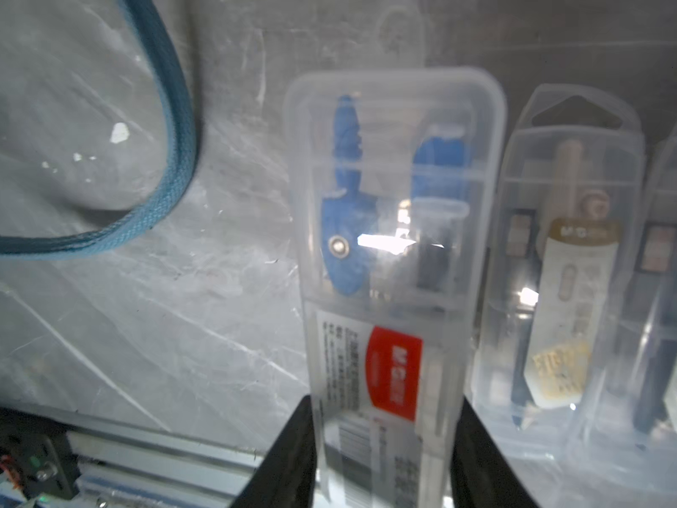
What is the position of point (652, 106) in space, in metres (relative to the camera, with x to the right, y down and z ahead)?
(0.105, -0.046, 0.082)

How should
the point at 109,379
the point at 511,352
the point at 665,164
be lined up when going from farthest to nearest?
the point at 109,379, the point at 511,352, the point at 665,164

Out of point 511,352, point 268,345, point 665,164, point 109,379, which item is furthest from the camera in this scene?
point 109,379

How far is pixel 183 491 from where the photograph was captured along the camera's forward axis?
241 mm

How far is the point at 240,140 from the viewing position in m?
0.139

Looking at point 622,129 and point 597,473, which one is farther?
point 597,473

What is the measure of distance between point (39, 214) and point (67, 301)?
0.183ft

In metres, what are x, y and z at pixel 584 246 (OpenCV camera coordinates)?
(0.093, -0.003, 0.098)

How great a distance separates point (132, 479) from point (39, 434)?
83mm

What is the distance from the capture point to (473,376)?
0.131 meters

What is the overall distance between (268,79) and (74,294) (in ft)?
0.639

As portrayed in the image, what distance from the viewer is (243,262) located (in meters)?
0.159

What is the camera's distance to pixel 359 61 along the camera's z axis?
0.365ft

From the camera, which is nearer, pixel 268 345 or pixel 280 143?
pixel 280 143

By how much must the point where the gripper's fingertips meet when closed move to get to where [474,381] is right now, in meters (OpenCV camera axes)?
(0.054, 0.009, 0.037)

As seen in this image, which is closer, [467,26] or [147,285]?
[467,26]

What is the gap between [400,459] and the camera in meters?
0.074

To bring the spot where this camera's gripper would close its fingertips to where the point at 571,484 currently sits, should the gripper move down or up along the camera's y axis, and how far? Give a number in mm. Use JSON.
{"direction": "down", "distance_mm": 57}

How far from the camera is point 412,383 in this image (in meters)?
0.067

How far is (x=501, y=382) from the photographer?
12.7cm

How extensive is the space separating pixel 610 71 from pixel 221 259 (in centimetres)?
18.3

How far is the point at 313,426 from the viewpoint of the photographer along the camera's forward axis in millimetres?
86

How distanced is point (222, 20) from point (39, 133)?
0.440 ft

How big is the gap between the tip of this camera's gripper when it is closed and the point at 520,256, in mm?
81

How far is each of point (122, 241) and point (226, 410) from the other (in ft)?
0.380

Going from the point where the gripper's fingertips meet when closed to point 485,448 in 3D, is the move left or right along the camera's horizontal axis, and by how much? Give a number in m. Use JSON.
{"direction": "right", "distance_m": 0.024}

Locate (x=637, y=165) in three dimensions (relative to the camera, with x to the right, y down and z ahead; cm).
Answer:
(10.5, -2.9, 8.8)
